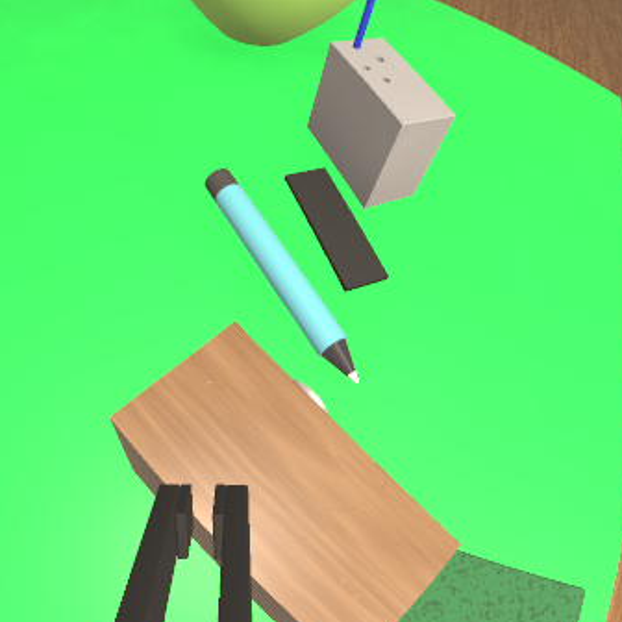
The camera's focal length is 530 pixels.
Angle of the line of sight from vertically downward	31 degrees
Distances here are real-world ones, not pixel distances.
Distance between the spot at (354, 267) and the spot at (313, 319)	5 cm
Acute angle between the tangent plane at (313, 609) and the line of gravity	90 degrees
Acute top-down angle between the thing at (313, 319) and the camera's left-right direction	56 degrees
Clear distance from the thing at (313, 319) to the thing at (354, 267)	2 cm
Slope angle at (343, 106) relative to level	90 degrees
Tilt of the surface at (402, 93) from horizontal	0 degrees
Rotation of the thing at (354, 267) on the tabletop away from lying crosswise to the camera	65 degrees
